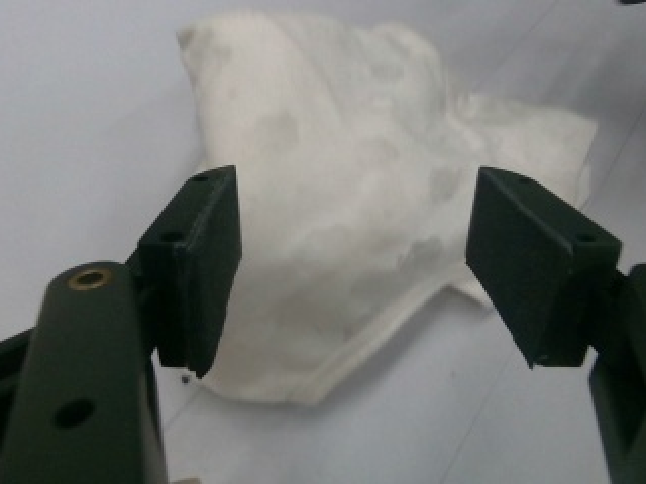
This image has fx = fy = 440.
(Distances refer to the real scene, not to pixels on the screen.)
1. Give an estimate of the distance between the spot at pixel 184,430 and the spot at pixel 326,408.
approx. 0.054 m
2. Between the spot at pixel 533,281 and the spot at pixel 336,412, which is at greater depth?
the spot at pixel 336,412
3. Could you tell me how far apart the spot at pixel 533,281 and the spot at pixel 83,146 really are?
approx. 0.227 m
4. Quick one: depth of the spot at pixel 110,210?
approx. 0.211 m
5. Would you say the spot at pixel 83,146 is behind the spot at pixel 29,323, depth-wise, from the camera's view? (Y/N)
Y
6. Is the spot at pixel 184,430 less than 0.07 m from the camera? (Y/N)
N
